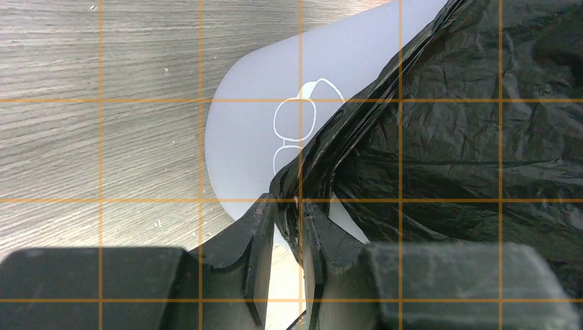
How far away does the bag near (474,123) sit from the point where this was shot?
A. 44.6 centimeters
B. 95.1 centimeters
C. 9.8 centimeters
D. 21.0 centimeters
C
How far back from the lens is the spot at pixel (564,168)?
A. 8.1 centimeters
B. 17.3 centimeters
A
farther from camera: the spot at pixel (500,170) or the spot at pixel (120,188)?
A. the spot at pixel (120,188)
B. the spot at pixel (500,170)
A
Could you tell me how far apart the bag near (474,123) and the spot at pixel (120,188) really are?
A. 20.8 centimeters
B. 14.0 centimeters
A
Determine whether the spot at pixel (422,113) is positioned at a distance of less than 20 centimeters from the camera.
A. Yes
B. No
A
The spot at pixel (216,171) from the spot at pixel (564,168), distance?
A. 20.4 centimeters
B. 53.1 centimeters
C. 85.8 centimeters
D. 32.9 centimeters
A
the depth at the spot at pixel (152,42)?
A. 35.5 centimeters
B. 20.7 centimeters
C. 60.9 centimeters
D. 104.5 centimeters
B
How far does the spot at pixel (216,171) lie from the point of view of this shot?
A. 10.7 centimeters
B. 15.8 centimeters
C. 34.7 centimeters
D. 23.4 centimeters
D
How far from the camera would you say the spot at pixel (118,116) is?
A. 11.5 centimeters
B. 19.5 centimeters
B
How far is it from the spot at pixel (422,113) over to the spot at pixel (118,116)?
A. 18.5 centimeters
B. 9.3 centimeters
A
